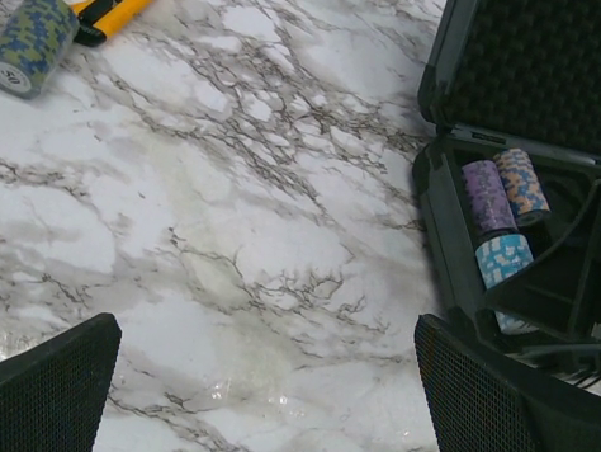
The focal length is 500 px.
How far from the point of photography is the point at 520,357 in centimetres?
42.2

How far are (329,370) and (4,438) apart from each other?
315 millimetres

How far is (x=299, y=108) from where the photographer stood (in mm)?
473

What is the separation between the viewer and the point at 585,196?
1.809 feet

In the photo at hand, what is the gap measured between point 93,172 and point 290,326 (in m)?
0.187

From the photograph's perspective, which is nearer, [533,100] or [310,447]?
[310,447]

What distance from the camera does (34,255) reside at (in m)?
0.320

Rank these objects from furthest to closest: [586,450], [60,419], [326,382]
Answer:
[326,382]
[60,419]
[586,450]

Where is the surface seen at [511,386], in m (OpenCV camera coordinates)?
(0.038, 0.029, 0.089)

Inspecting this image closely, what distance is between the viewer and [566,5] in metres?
0.482

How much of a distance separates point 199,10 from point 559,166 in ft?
1.305

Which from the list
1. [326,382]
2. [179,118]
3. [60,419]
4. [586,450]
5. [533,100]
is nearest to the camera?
[586,450]

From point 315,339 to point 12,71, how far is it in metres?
0.286

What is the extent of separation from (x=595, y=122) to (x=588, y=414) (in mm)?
574

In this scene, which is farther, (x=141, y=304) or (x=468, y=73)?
(x=468, y=73)

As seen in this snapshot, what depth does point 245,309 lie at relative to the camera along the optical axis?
0.371 meters

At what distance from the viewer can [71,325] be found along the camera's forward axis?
31.3cm

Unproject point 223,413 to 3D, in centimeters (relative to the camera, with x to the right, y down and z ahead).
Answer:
(-5.3, 13.0, 33.4)

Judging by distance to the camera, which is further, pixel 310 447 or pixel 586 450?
pixel 310 447

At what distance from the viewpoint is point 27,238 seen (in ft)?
1.057

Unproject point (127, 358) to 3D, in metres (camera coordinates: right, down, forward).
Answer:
(-0.115, 0.088, 0.321)

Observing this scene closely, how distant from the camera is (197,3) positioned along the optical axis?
18.42 inches

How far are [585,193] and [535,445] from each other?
55.2 cm
